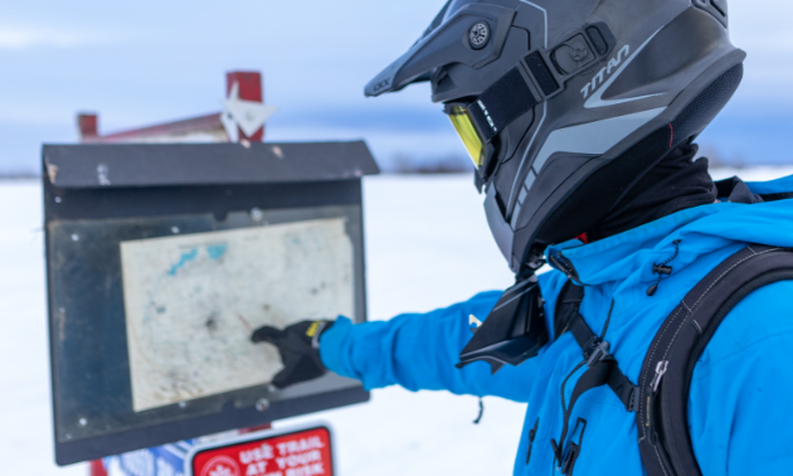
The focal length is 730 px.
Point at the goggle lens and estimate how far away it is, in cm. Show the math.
Position in the image: (467, 132)
Opposite edges: (453, 106), (481, 165)
Apparent size = √((481 - 453)² + (165 - 106)²) = 65 px
True size ≈ 10.4 cm
Distance from the camera = focal length × true size / apparent size = 730 × 10.4 / 65 = 116.8 cm
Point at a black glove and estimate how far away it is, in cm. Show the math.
Position in the image: (296, 350)
Opposite edges: (287, 328), (307, 379)
Apparent size = √((307 - 287)² + (379 - 328)²) = 55 px
True size ≈ 10.8 cm
Distance from the camera = focal length × true size / apparent size = 730 × 10.8 / 55 = 143.3 cm
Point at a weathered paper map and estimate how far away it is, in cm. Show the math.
Position in the image: (227, 302)
Opposite edges: (131, 350), (350, 242)
Apparent size = √((350 - 131)² + (350 - 242)²) = 244 px
True size ≈ 46.0 cm
Distance from the camera = focal length × true size / apparent size = 730 × 46.0 / 244 = 137.6 cm
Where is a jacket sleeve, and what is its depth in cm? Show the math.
Position in the image: (423, 354)
Opposite edges: (320, 344), (536, 364)
Apparent size = √((536 - 320)² + (364 - 344)²) = 217 px
True size ≈ 41.5 cm
Distance from the camera = focal length × true size / apparent size = 730 × 41.5 / 217 = 139.6 cm
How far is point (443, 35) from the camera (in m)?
1.104
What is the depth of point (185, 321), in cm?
133.7
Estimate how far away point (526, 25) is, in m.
1.044
